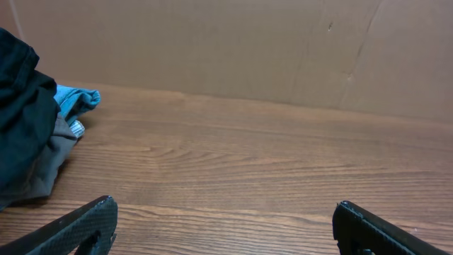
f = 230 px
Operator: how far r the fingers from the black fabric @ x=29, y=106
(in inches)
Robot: 10.1 in.
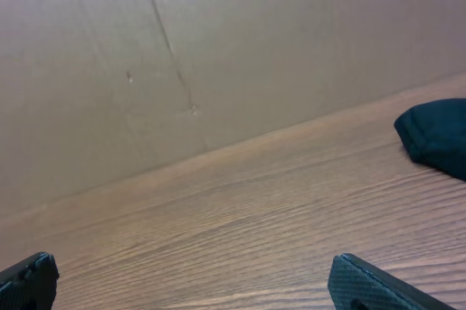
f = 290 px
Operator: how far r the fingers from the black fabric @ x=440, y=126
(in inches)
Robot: 15.0 in.
